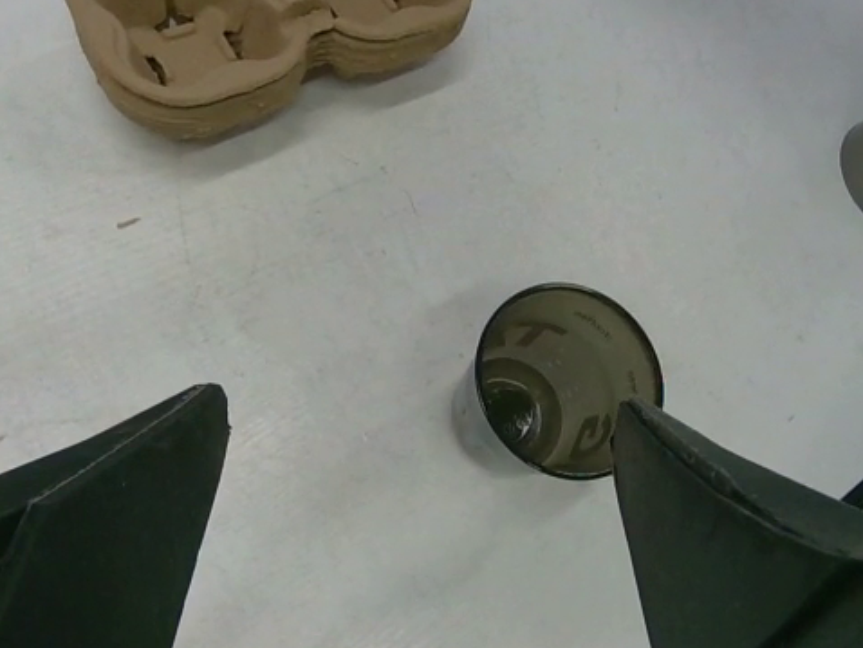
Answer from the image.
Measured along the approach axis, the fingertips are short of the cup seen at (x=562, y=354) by 14.4 centimeters.
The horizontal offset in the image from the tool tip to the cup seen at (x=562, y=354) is 6.7 centimeters to the right.
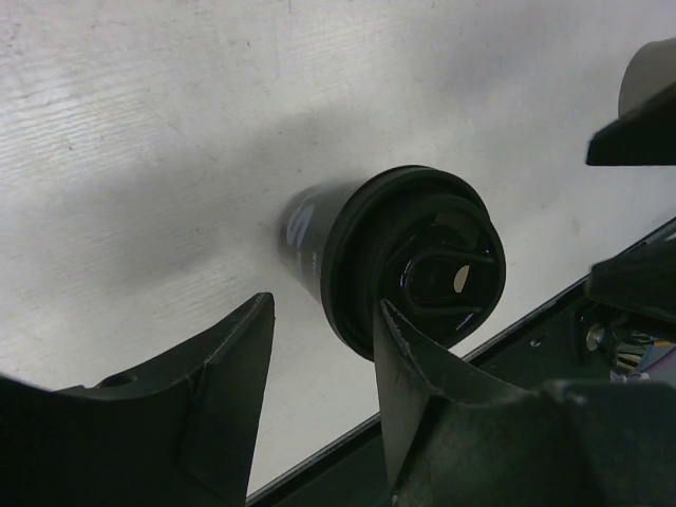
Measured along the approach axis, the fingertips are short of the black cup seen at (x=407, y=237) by 3.0 centimeters.
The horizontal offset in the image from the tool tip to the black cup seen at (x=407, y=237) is 3.3 centimeters to the right.
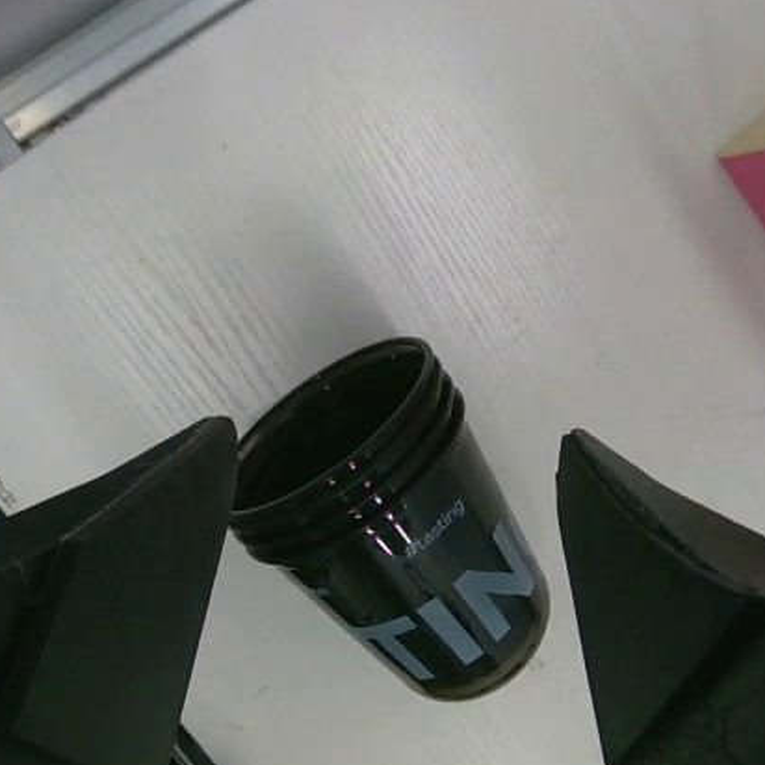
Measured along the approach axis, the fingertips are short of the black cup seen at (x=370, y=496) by 1.5 centimeters.
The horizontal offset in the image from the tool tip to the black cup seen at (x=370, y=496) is 0.8 centimeters to the left.
